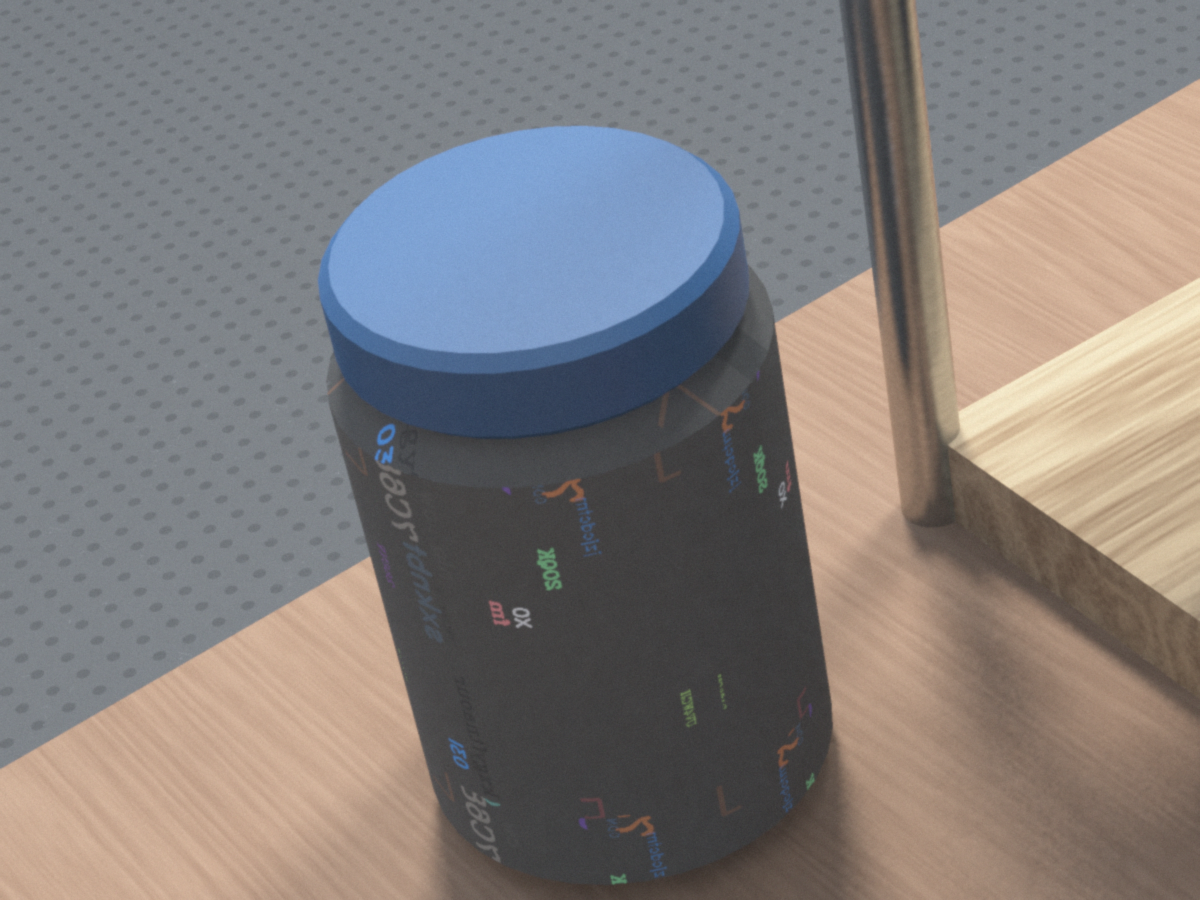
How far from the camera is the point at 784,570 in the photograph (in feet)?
1.421

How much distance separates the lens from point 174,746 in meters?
0.499

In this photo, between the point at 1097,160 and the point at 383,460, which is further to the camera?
the point at 1097,160

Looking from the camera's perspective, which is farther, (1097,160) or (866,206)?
(1097,160)

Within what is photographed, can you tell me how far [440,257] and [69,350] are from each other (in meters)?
1.369

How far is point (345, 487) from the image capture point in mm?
1593

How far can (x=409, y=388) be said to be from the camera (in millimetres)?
399

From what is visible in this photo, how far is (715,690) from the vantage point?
0.430m

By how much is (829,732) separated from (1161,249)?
0.508 ft

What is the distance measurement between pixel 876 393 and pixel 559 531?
156mm

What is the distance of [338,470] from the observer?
5.272 feet

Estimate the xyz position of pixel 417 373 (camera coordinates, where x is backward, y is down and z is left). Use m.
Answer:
(-0.396, -0.011, 0.025)

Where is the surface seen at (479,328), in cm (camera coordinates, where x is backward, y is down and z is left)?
(-39.7, -1.7, 1.7)

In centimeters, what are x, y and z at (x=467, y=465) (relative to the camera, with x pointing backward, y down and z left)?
(-40.2, 0.2, 1.9)

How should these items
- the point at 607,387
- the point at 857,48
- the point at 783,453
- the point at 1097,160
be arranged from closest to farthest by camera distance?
the point at 607,387
the point at 783,453
the point at 857,48
the point at 1097,160

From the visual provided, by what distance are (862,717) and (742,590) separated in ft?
0.205

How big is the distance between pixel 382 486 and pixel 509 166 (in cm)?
5.4

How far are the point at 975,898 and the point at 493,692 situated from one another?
0.270ft

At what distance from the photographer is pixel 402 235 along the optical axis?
0.419 metres

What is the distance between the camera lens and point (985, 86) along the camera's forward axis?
182.0cm

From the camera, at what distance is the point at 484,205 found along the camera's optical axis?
0.422 m

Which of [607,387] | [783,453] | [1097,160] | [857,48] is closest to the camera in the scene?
[607,387]
